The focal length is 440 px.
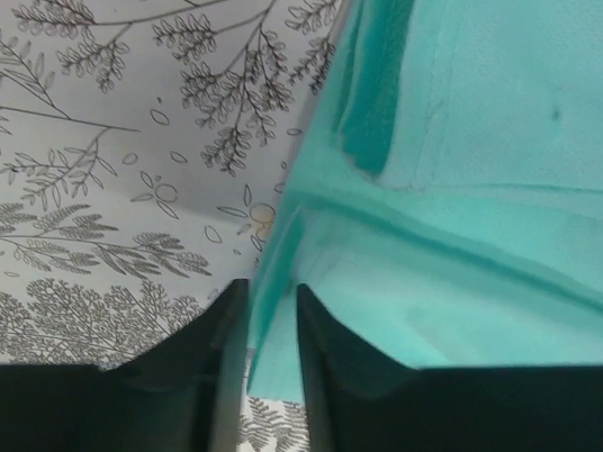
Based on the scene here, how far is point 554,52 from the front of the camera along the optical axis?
123 mm

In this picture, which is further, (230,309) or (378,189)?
(378,189)

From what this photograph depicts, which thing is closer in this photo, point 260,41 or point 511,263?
point 260,41

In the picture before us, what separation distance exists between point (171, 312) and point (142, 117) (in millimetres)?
91

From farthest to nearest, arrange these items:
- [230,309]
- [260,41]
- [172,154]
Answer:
[172,154], [260,41], [230,309]

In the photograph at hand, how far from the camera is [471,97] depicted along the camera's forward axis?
12.0cm

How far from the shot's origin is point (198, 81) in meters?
0.14

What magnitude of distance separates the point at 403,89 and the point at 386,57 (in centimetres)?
1.3

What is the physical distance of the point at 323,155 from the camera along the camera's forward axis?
15.0cm

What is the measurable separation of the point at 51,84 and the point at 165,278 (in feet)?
0.28

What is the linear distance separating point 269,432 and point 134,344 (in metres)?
0.09

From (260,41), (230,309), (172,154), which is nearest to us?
(230,309)

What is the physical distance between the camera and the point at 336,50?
0.438 feet

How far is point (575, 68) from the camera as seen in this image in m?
0.12

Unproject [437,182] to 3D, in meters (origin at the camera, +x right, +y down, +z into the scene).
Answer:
(0.038, -0.012, 0.127)

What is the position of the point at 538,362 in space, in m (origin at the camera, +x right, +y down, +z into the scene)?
(0.104, 0.060, 0.197)

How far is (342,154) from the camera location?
0.467 ft

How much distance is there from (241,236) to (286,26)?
0.256 feet

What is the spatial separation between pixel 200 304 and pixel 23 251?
80 millimetres

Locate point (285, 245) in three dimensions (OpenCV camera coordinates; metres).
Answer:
(-0.006, 0.008, 0.171)

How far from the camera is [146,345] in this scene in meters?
0.21

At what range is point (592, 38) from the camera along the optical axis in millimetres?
122

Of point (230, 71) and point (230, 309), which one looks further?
point (230, 71)
